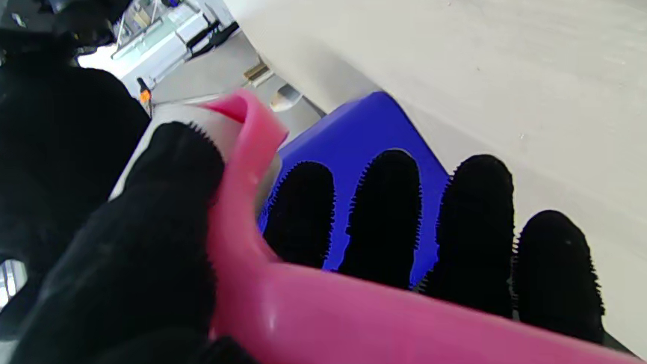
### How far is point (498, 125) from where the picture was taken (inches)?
11.5 inches

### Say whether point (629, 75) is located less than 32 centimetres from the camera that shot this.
yes

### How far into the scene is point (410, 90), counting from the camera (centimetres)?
37.6 centimetres

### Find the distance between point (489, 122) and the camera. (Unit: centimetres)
29.9 centimetres

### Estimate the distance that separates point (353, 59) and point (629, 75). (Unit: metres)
0.296 metres

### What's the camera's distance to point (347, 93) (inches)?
21.7 inches

